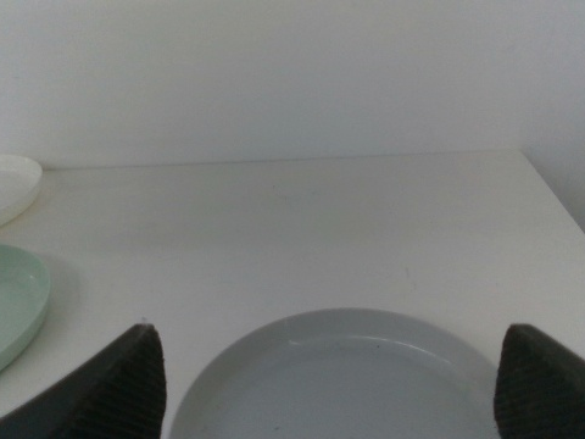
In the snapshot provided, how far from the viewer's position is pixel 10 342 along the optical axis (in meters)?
0.382

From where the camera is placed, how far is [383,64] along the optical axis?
0.589 metres

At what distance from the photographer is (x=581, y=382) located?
0.290ft

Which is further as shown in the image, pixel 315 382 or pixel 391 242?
pixel 391 242

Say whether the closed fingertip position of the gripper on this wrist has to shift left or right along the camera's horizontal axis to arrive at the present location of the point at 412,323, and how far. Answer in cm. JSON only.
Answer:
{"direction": "right", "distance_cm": 6.9}

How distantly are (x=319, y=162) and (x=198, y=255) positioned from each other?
0.706ft

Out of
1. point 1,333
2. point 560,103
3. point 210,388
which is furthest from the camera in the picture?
point 560,103

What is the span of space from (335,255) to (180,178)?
22.3 cm

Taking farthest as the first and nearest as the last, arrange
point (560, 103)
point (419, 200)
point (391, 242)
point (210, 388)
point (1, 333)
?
1. point (560, 103)
2. point (419, 200)
3. point (391, 242)
4. point (1, 333)
5. point (210, 388)

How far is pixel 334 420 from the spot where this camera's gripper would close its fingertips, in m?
0.212

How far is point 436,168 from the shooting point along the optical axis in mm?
602

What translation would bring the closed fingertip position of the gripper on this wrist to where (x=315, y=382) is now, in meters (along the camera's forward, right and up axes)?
(0.220, 0.005, -0.068)

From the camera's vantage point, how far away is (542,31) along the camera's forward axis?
56.6 centimetres

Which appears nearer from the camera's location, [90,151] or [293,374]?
[293,374]

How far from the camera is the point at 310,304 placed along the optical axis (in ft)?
1.345

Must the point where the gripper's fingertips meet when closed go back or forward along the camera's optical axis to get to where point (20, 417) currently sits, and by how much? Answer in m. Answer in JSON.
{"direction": "back", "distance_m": 0.038}

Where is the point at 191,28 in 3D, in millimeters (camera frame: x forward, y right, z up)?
(576, -104, 198)

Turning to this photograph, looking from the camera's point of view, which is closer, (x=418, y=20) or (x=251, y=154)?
(x=418, y=20)

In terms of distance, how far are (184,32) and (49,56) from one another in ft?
0.493

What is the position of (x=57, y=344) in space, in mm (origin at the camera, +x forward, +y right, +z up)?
(380, -160, -85)

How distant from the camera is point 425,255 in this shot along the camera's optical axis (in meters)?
0.458

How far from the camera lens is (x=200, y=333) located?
38.6 cm

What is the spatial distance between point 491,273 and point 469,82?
0.833 ft

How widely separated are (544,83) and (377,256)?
0.983 feet

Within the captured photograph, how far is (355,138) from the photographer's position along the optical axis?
0.633m

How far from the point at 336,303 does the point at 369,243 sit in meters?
0.087

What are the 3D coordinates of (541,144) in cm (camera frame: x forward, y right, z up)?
(62.9, 28.5, 8.6)
